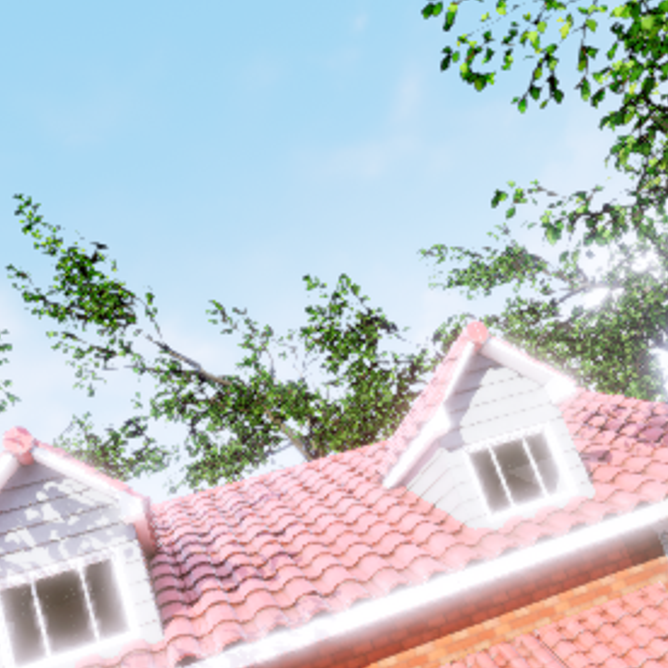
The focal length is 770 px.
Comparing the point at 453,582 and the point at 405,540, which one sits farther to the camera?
the point at 405,540

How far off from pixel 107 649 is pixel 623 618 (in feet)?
20.8

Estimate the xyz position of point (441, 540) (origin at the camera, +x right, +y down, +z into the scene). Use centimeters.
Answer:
(142, 275, 967)

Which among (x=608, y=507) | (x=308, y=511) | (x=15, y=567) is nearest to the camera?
(x=15, y=567)

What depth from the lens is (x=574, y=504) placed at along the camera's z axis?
1003 centimetres

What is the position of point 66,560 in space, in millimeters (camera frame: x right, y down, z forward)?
(-3076, 2704, 8957)

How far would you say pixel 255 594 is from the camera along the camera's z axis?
921cm

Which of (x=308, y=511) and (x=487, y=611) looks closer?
(x=487, y=611)

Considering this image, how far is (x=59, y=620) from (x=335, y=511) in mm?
6639

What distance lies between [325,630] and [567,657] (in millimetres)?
3032

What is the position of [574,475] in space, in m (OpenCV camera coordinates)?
(3.40, 2.05, 10.43)

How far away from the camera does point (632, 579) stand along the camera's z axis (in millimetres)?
9861

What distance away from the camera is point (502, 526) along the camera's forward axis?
9911mm

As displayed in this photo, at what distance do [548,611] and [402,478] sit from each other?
331 cm

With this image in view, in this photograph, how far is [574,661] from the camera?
28.4 ft

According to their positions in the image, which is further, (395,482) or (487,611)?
(395,482)

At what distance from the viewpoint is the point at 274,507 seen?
12.4m

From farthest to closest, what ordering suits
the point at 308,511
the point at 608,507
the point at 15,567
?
1. the point at 308,511
2. the point at 608,507
3. the point at 15,567

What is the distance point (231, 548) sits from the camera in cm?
1089

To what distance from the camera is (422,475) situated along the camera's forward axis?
11.3 meters

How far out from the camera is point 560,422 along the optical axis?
10.8 metres

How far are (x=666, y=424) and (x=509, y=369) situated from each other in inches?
148

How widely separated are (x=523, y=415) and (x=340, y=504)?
3.29 meters
